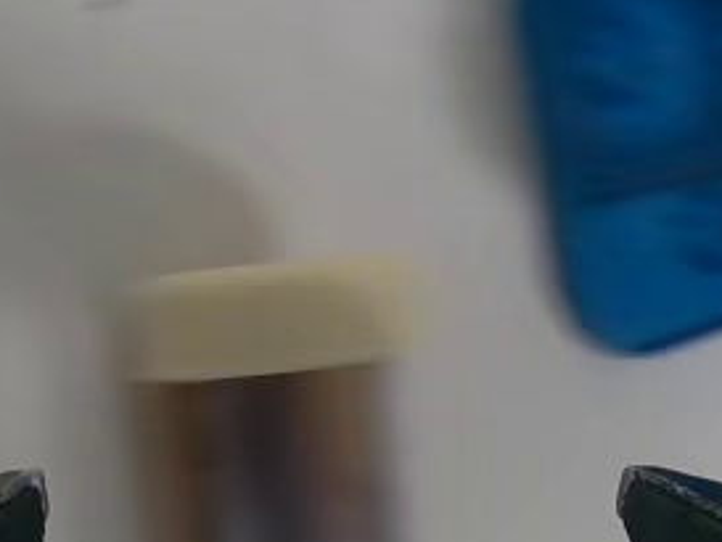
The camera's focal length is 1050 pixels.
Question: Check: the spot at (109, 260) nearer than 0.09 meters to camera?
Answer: No

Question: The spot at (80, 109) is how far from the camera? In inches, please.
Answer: Around 5 inches

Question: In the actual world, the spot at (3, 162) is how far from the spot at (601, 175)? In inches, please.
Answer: Around 4 inches

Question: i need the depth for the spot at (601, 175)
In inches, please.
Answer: Around 7 inches

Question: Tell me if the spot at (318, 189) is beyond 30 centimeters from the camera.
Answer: No

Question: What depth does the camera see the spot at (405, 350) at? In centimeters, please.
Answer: Around 16 centimeters

